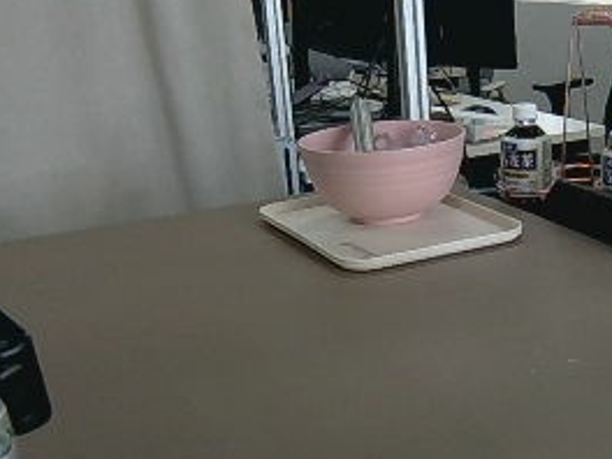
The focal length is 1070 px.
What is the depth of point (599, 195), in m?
1.153
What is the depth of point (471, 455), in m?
0.697
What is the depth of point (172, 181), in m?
1.933
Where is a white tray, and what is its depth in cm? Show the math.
Location: (460, 223)
Opposite edges: (286, 232), (520, 232)
Size in pixels = 520 - 286 = 234 px
Actual size ~ 26.5 cm
Distance from the camera = focal length * actual size / size in pixels = 1070 * 26.5 / 234 = 121.2 cm
